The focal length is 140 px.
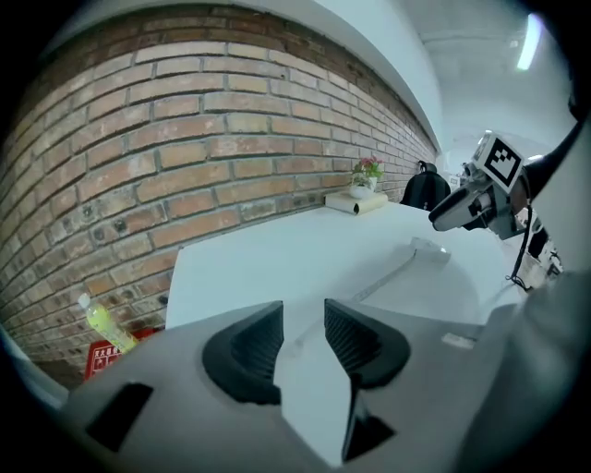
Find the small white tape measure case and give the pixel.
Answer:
(430, 248)

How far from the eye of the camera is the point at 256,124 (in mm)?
300

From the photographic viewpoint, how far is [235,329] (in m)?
0.064

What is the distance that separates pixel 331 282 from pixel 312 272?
3.4cm

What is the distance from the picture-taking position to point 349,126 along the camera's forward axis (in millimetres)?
475

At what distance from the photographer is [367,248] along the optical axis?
260 mm

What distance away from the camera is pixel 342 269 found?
8.34 inches

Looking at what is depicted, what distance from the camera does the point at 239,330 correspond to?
63 millimetres

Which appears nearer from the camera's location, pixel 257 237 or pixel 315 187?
pixel 257 237

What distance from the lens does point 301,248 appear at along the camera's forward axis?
271 millimetres

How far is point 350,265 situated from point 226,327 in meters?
0.198

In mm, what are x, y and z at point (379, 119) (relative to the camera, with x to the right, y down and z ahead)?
(446, -638, 575)

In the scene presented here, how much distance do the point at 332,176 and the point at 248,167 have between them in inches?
12.64

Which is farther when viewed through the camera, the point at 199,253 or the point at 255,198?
the point at 255,198

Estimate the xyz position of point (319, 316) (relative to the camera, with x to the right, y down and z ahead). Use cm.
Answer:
(2.2, 9.2, 14.2)

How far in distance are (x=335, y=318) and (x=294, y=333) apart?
6.2 cm

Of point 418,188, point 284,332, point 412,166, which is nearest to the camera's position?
point 284,332

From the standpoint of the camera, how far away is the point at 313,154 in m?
0.431
